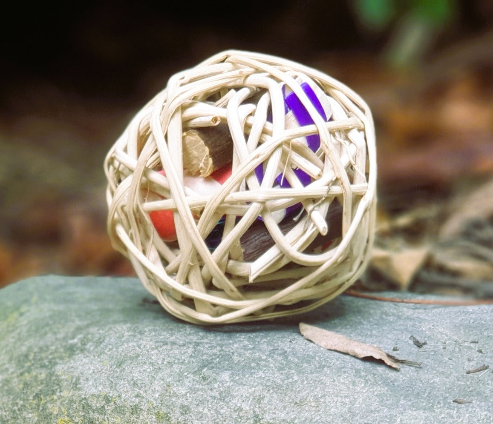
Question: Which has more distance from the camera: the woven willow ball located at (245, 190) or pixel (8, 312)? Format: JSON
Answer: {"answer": "pixel (8, 312)"}

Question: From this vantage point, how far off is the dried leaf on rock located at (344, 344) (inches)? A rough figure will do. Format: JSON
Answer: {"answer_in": 9}

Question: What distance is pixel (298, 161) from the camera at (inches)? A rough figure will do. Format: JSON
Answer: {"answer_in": 9}

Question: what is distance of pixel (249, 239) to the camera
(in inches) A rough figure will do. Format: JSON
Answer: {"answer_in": 9}

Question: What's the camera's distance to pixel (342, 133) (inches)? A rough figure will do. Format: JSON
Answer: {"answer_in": 9}

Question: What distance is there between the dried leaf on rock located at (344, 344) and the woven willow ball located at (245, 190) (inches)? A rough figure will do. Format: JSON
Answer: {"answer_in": 2}

